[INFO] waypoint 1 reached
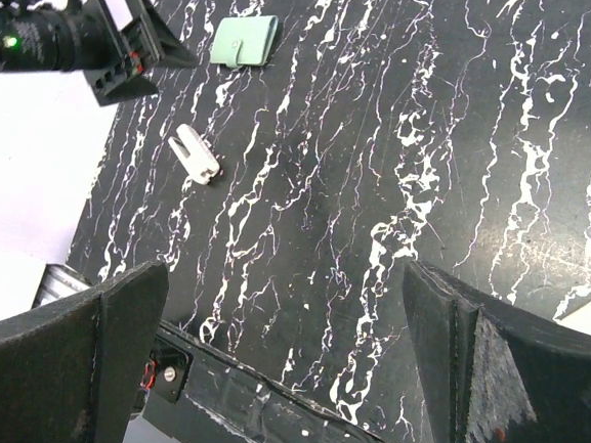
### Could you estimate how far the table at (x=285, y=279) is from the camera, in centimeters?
50.0

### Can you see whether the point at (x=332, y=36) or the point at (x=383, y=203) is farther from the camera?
point at (x=332, y=36)

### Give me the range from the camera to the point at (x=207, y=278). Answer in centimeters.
56.5

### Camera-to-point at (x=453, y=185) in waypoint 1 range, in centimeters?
41.9

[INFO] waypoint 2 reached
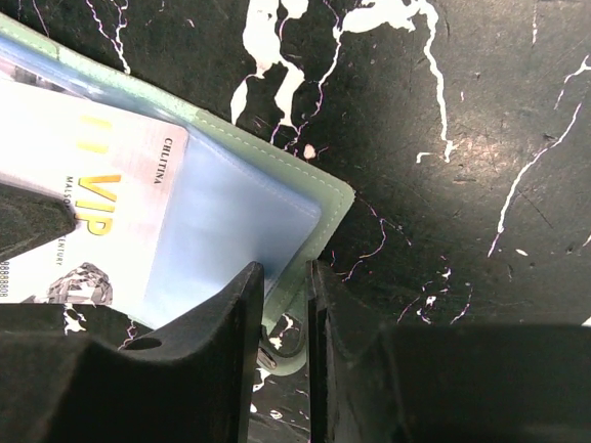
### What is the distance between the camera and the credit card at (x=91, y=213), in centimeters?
14.3

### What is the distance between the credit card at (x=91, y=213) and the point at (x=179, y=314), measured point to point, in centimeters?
5.3

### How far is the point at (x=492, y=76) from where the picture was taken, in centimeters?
10.9

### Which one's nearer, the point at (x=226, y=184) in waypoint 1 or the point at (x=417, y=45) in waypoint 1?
point at (x=417, y=45) in waypoint 1

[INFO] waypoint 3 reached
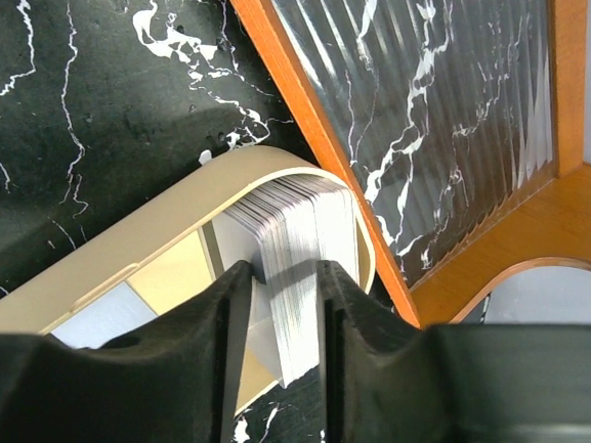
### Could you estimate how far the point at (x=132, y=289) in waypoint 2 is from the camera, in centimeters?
16.3

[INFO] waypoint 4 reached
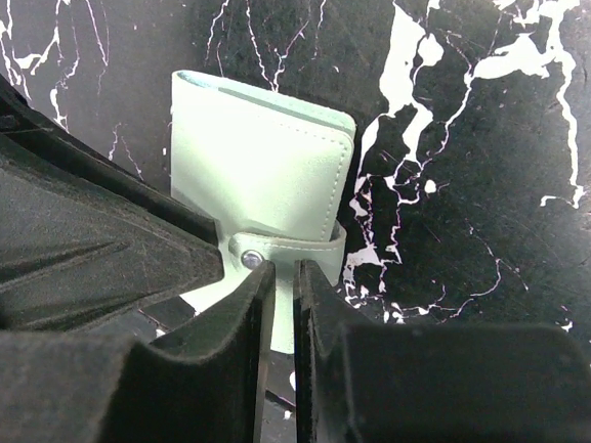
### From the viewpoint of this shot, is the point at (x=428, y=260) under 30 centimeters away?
yes

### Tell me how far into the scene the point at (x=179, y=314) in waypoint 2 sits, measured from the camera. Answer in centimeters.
16.5

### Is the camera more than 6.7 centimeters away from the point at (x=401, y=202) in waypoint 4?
yes

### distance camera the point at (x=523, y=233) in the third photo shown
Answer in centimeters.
28.6

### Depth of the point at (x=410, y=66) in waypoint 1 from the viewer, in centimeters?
47.2

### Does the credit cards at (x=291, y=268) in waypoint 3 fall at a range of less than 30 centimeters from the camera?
yes

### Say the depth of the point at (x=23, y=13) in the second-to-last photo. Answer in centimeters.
12.7

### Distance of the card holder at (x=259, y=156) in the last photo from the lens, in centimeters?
14.4

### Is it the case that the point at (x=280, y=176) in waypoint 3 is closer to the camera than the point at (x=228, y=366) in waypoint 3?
no

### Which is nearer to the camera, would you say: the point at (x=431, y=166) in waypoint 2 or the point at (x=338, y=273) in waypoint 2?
point at (x=431, y=166) in waypoint 2

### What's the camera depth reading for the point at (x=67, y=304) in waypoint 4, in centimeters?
12.9

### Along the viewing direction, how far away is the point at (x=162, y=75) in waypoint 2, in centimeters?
12.6

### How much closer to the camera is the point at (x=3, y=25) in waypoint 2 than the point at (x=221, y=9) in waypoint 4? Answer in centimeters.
2.2

